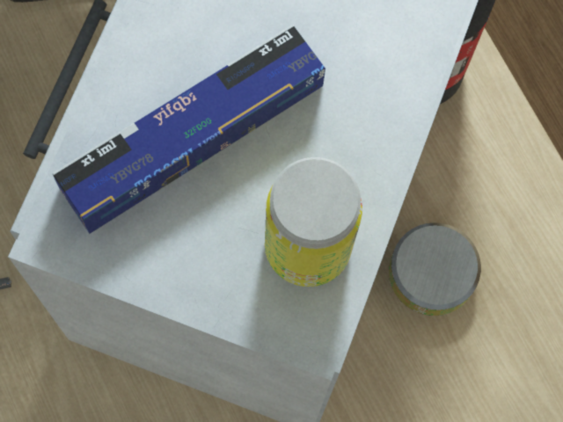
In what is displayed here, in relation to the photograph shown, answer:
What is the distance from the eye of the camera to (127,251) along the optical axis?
91.1cm

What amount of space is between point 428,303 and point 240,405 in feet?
0.656

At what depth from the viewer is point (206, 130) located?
0.901 metres

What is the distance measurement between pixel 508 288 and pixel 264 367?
37.6cm

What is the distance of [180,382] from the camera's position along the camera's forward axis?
47.11 inches

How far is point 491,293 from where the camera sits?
1.230 m

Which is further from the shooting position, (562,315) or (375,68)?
(562,315)

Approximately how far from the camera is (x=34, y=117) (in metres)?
1.271

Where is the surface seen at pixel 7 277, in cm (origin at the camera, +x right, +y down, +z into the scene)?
(-26.1, 6.3, 121.5)

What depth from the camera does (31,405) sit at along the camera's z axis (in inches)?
46.83

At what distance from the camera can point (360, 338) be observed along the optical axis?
1215 mm

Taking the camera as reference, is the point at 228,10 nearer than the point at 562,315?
Yes

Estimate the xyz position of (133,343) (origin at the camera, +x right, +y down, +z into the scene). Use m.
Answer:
(-0.125, 0.111, 1.073)

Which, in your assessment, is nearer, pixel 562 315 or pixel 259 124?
pixel 259 124

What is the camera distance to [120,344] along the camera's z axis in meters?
1.107

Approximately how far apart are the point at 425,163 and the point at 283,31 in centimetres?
38.0

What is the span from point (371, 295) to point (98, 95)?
39.7 cm
